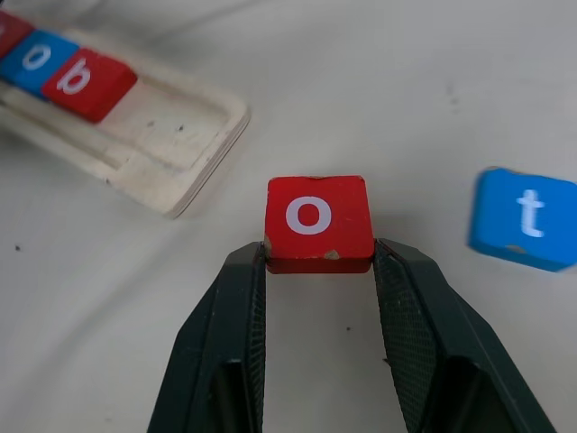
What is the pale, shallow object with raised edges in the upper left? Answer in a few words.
A wooden tray
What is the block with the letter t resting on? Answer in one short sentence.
It is resting on a white surface.
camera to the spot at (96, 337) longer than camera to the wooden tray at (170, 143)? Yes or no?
No
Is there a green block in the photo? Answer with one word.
No
